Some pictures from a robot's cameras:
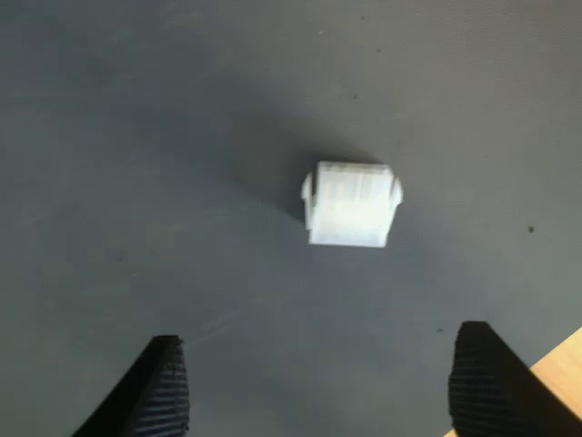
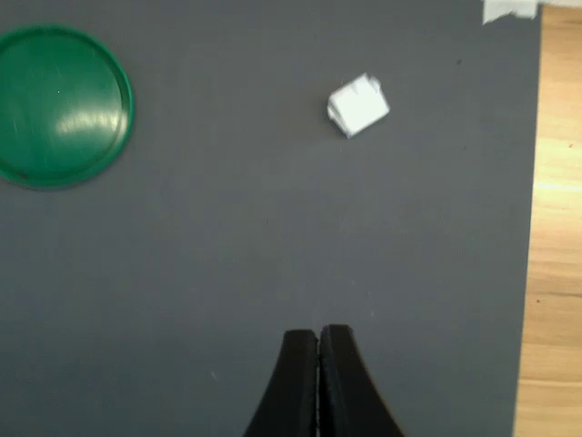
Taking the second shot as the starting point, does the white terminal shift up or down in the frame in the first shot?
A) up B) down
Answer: B)
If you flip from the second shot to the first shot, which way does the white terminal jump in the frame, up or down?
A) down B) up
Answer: A)
